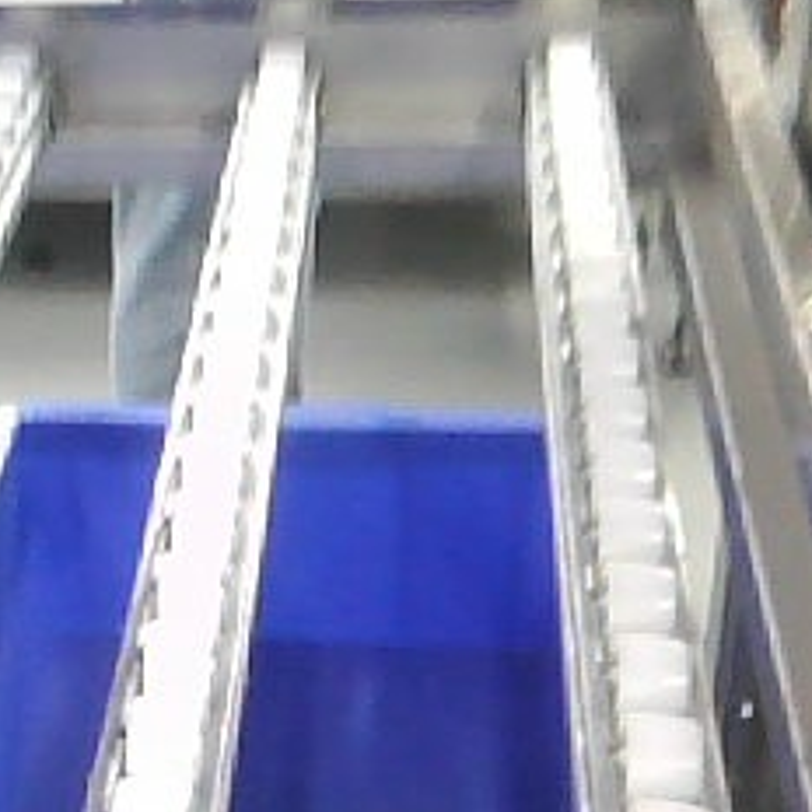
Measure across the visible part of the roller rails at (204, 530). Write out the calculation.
Real size ≈ 4.3 cm
Edge pixels: (147, 519), (264, 543)
Size in the image = √((264 - 147)² + (543 - 519)²) = 119 px
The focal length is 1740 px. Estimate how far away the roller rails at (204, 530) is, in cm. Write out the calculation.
Distance from the camera = focal length × real size / size in the image = 1740 × 4.3 / 119 = 62.9 cm
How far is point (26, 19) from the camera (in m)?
0.962
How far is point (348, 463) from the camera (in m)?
1.026
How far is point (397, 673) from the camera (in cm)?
106.9
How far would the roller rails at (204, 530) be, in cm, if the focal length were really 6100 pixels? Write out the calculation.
Distance from the camera = focal length × real size / size in the image = 6100 × 4.3 / 119 = 220.4 cm
